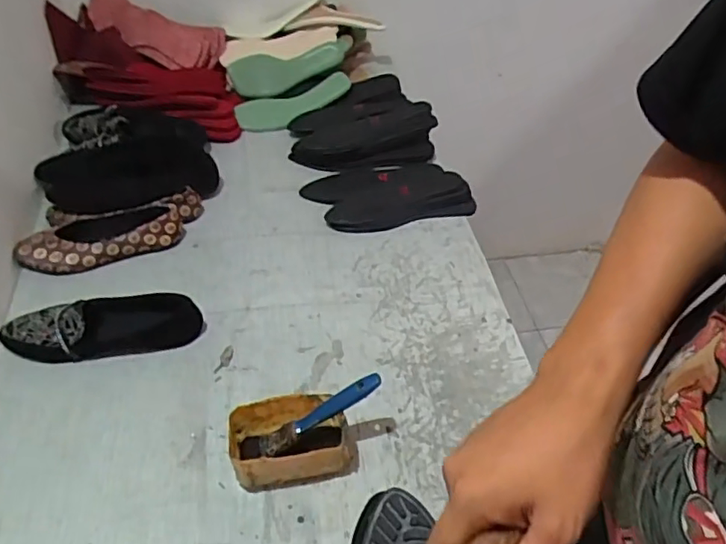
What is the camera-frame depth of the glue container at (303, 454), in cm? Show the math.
Edge pixels: (227, 451), (349, 428)
Physical size parallel to the image plane: about 13.6 cm
Size in the image = sqrt((349 - 227)^2 + (451 - 428)^2) = 124 px
Focal length: about 590 px
Distance = focal length * physical size / size in the image = 590 * 13.6 / 124 = 64.7 cm
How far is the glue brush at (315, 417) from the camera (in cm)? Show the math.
Edge pixels: (260, 451), (381, 380)
Physical size parallel to the image plane: about 15.5 cm
Size in the image = sqrt((381 - 260)^2 + (451 - 380)^2) = 140 px
Distance = focal length * physical size / size in the image = 590 * 15.5 / 140 = 65.3 cm
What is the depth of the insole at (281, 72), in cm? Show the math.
Edge pixels: (226, 73), (351, 46)
Physical size parallel to the image plane: about 25.7 cm
Size in the image = sqrt((351 - 226)^2 + (73 - 46)^2) = 128 px
Distance = focal length * physical size / size in the image = 590 * 25.7 / 128 = 118.5 cm
